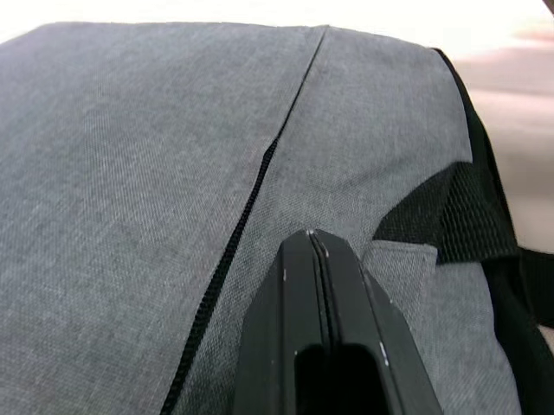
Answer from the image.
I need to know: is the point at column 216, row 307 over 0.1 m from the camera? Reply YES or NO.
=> NO
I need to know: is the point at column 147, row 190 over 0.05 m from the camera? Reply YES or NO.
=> YES
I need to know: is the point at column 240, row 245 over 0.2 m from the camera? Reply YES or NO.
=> NO
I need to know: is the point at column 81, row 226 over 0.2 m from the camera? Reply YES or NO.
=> NO
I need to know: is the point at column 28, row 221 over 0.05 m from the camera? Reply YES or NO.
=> YES
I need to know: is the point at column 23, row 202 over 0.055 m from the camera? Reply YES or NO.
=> YES
